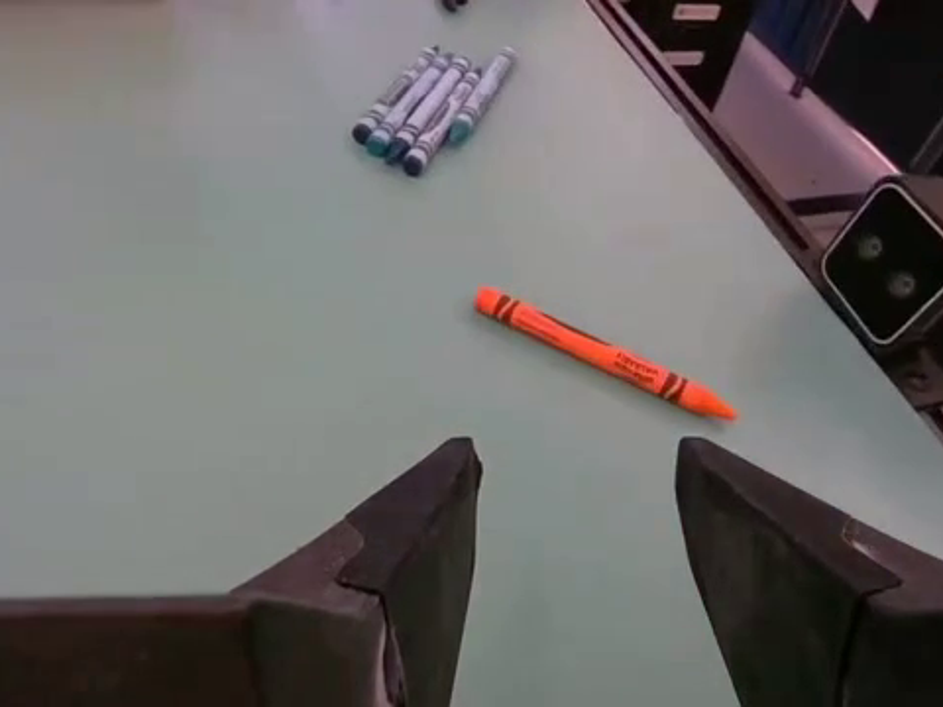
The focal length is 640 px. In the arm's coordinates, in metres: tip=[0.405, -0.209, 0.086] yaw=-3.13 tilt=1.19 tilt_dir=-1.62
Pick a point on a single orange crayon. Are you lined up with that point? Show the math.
Single orange crayon: at (602, 356)
Going straight down, the gripper lands at: (520, 632)
Gap right in the image ≈ 0.024 m
Gap up in the image ≈ 0.086 m
Image right, in the arm's axes = (cos(yaw), sin(yaw)) = (cos(-3.13), sin(-3.13)) = (-1.000, -0.012)
Image up, in the arm's axes = (-sin(yaw), cos(yaw)) = (0.012, -1.000)
Move = gap right · image right + gap up · image up = 0.024 · (-1.000, -0.012) + 0.086 · (0.012, -1.000) = (-0.023, -0.086) m
Target = tip + move = (0.405, -0.209) + (-0.023, -0.086) = (0.382, -0.295) m
Length of the move = √((-0.023)² + (-0.086)²) = 0.089 m
Lined up (within 0.02 m)? 0.089 ≥ 0.02, so no
